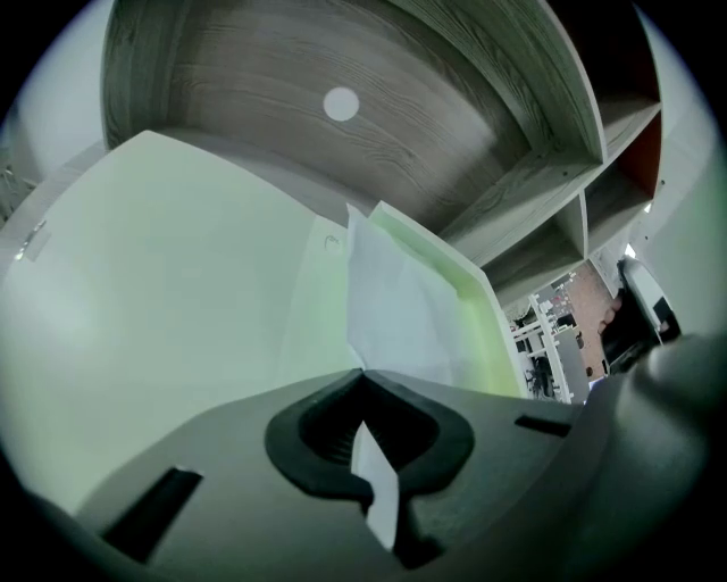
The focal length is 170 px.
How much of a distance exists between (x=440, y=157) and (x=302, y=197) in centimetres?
23.3

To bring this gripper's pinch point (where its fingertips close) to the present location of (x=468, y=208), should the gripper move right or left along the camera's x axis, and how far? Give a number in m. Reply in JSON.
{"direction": "right", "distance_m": 0.207}

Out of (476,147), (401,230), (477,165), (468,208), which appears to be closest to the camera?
(401,230)

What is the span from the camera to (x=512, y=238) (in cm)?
21.4

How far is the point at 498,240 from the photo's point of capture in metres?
0.23

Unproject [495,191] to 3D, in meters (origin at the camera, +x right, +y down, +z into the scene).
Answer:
(0.248, -0.183, 0.249)

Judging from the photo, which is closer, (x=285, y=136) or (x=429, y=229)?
(x=285, y=136)

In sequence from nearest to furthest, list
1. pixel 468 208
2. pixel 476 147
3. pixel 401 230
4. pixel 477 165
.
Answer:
pixel 401 230 < pixel 476 147 < pixel 477 165 < pixel 468 208

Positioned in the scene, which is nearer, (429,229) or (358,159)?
(358,159)

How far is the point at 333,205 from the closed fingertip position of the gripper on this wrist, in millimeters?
225

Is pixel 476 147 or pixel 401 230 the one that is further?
pixel 476 147

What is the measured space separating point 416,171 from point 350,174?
4.51 inches

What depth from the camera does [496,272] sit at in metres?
0.44

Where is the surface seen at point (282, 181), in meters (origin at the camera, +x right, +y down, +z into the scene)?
(-0.114, -0.151, 0.205)

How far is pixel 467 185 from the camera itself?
0.27m

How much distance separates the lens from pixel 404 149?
8.94 inches

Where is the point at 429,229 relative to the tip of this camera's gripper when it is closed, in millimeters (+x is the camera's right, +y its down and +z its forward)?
(138, -185, 242)

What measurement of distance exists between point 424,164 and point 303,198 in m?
0.21

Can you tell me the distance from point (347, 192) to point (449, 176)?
0.613 ft

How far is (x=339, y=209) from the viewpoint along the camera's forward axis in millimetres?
240

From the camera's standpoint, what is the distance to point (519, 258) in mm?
381

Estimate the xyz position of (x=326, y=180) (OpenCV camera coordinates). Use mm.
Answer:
(-62, -183, 257)

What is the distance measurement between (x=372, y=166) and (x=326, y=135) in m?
0.09

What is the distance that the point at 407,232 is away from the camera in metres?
0.19

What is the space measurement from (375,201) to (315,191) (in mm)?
122

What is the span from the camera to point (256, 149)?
20.4cm
